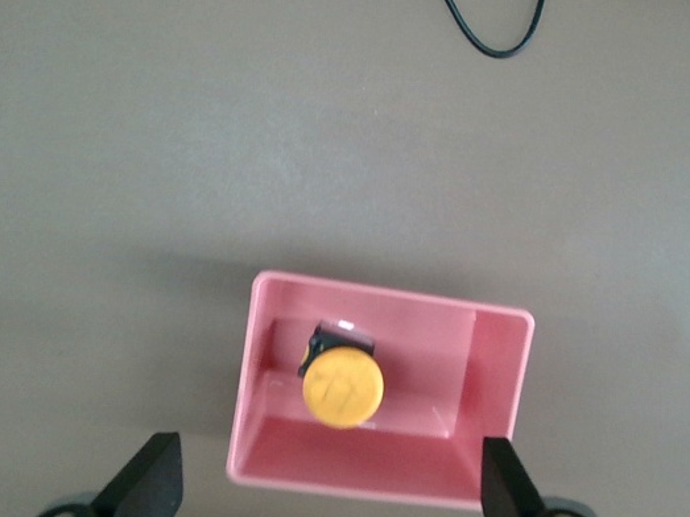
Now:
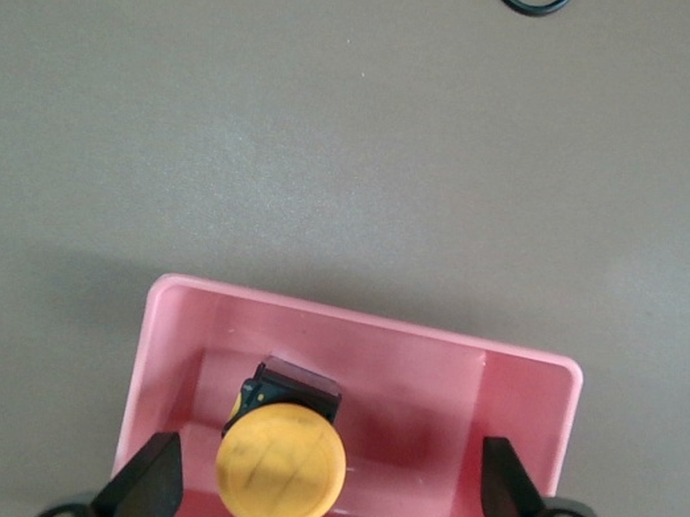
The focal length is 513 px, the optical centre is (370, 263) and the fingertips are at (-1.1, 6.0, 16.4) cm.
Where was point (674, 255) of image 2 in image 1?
[615, 230]
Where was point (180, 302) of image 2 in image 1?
[267, 289]
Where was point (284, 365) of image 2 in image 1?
[332, 327]
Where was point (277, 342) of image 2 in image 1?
[327, 310]
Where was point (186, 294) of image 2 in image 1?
[270, 283]
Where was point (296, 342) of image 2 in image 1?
[340, 309]
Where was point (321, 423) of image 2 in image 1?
[367, 358]
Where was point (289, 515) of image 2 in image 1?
[350, 415]
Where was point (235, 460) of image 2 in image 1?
[316, 383]
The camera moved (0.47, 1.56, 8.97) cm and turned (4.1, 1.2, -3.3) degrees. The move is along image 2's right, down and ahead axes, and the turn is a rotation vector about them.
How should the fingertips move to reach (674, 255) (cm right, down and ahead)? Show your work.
In image 1: (615, 230)
Lens distortion: small
Without the rotation = (615, 230) rotated by (-4.1, -1.2, 3.3) degrees = (602, 281)
Parallax in x = 602 − 674 = -72 px
Pixels from centre = 602 − 370 = 232 px
Depth = (focal length × move right − pixels from centre × move ahead) / parallax = (513 × 0.47 − 232 × 8.97) / (-72) = (241.11 − 2081.04) / (-72) = -1839.93 / (-72) = 25.6 cm
Right of the camera ≈ 15.4 cm
Down from the camera ≈ -0.4 cm
From the fingertips = (right, down, depth) − fingertips = (15.4, -0.4, 25.6) − (-1.1, 6.0, 16.4) = (16.5, -6.4, 9.2) cm
Is that point where the fingertips would close? no
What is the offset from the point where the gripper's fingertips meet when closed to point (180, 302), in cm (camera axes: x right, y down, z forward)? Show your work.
In image 1: (267, 289)
Lens distortion: small
Without the rotation = (267, 289) rotated by (-4.1, -1.2, 3.3) degrees = (253, 320)
Parallax in x = 253 − 180 = 73 px
Pixels from centre = 253 − 370 = -117 px
Depth = (focal length × move right − pixels from centre × move ahead) / parallax = (513 × 0.47 − (-117) × 8.97) / 73 = (241.11 − (-1049.49)) / 73 = 1290.6 / 73 = 17.7 cm
Right of the camera = (x − centre x) × depth / focal length = (180 − 370) × 17.7 / 513 = -6.6 cm
Down from the camera = (y − centre y) × depth / focal length = (302 − 263) × 17.7 / 513 = 1.3 cm
From the fingertips = (right, down, depth) − fingertips = (-6.6, 1.3, 17.7) − (-1.1, 6.0, 16.4) = (-5.5, -4.7, 1.3) cm
Is that point where the fingertips would close? no
